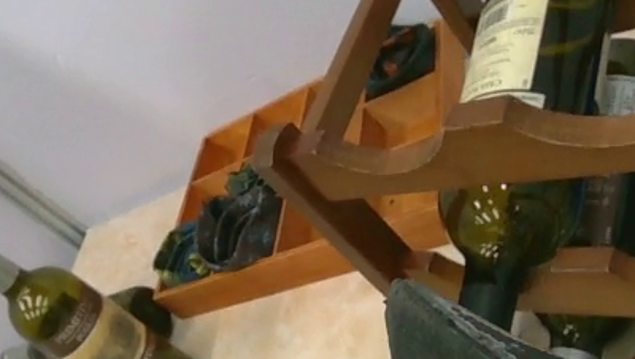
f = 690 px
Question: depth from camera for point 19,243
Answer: approximately 101.0 cm

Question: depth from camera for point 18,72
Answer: approximately 86.8 cm

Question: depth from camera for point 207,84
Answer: approximately 85.8 cm

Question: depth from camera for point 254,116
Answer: approximately 87.4 cm

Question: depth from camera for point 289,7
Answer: approximately 76.8 cm

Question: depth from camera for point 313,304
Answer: approximately 66.6 cm

